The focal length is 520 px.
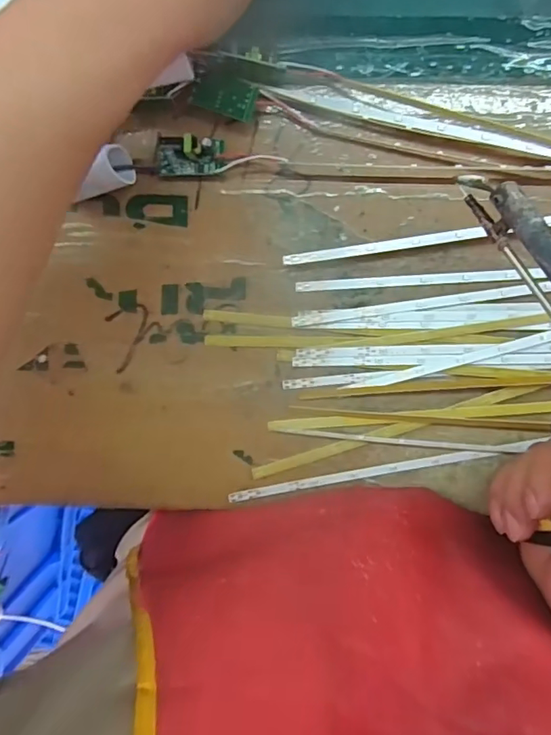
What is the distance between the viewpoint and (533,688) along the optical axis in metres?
0.250

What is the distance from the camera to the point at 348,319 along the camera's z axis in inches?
11.97

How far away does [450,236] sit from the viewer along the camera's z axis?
281 mm

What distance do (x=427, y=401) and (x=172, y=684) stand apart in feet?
0.624

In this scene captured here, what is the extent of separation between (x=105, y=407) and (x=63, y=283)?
0.081m

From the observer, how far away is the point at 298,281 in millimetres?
309

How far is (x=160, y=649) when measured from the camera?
25.9cm

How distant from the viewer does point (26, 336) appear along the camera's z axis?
339 mm

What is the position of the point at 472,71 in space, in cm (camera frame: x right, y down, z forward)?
(11.6, -17.5, 27.7)

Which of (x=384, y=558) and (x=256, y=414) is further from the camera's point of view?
(x=256, y=414)

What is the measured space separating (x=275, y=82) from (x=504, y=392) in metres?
0.227

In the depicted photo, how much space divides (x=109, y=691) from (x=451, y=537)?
0.602ft

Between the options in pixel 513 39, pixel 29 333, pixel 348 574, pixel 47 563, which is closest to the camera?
pixel 348 574

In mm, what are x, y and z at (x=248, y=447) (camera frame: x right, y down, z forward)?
(-16, 48, 333)

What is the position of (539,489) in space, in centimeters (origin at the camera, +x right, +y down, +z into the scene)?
(13.3, 6.1, 25.6)

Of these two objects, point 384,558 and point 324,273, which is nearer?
point 384,558

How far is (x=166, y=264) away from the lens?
0.315 metres

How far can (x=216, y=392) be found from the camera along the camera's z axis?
0.330 m

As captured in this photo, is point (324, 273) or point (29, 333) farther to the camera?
point (29, 333)

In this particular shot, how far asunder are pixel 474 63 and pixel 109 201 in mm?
234

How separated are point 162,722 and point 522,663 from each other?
0.547 ft

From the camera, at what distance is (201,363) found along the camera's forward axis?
32.7cm

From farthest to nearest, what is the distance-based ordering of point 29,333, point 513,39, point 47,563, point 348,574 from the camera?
1. point 47,563
2. point 29,333
3. point 513,39
4. point 348,574
